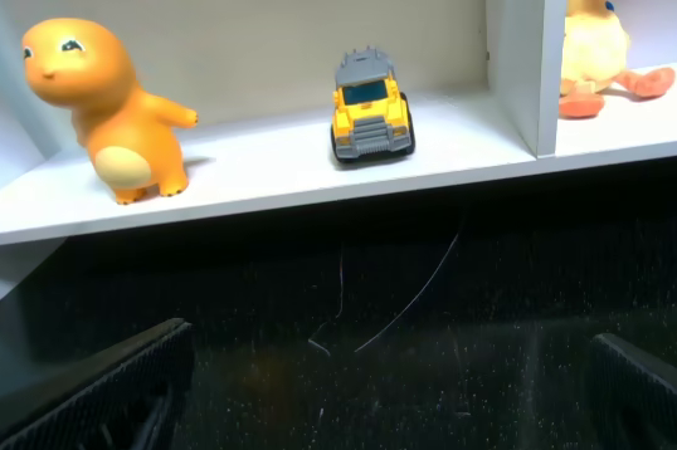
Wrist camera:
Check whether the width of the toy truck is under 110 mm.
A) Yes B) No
A
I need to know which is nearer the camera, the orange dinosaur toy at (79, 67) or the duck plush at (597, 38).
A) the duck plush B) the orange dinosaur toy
B
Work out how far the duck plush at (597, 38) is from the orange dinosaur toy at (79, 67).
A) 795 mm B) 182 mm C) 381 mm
C
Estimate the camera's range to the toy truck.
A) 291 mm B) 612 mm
A
